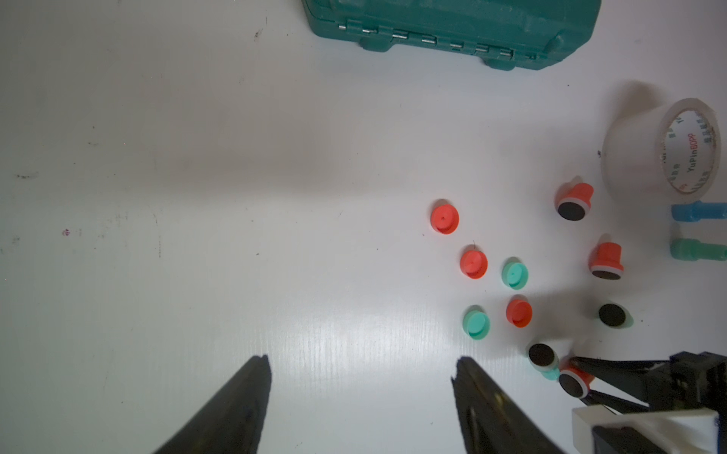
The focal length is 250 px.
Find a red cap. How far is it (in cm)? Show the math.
Position in the image: (445, 216)
Edges: (430, 219), (459, 219)
Span in the image = 459 - 430 = 29 px
True span ≈ 2.8 cm
Depth = focal length · true span / span in the image = 250 · 2.8 / 29 = 24.1 cm
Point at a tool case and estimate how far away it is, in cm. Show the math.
Position in the image: (526, 33)
Edges: (317, 35), (591, 35)
Span in the image = 591 - 317 = 274 px
True span ≈ 22.4 cm
Depth = focal length · true span / span in the image = 250 · 22.4 / 274 = 20.4 cm
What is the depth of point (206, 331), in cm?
20.3
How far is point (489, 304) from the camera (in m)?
0.263
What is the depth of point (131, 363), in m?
0.192
